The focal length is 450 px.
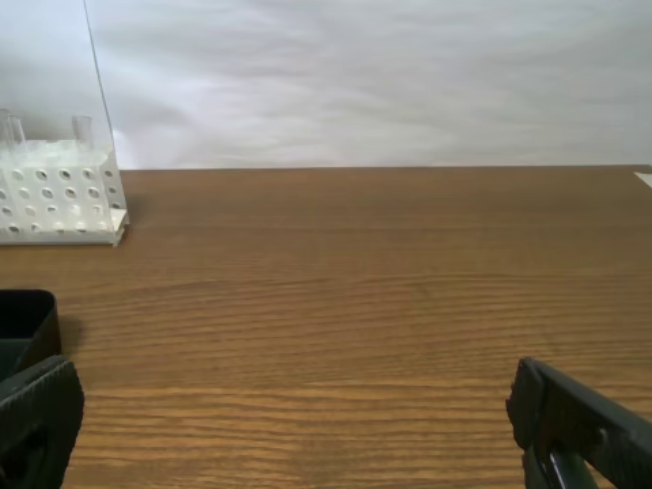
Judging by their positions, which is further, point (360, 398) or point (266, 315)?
point (266, 315)

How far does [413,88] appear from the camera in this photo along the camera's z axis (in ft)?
1.922

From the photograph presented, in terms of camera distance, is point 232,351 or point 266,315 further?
point 266,315

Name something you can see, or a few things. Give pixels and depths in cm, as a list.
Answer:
- white wall (406, 82): 57.9 cm

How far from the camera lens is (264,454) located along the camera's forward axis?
10.31 inches

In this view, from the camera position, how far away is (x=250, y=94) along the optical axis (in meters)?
0.566

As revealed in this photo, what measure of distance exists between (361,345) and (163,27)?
43.6 cm

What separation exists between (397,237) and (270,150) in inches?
9.19

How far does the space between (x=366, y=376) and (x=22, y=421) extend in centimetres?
26.4

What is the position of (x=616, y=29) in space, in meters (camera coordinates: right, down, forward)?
(0.358, -0.267, 0.573)

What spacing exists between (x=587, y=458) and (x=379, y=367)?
0.258 meters

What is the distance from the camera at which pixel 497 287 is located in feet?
1.365

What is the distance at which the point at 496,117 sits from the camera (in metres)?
0.619

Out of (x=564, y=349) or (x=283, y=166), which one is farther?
(x=283, y=166)

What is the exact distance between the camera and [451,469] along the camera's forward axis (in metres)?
0.262

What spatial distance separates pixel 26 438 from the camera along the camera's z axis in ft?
0.251

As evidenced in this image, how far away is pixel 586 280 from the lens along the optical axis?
17.00 inches

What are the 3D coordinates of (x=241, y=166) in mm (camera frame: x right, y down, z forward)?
(-120, -109, 617)
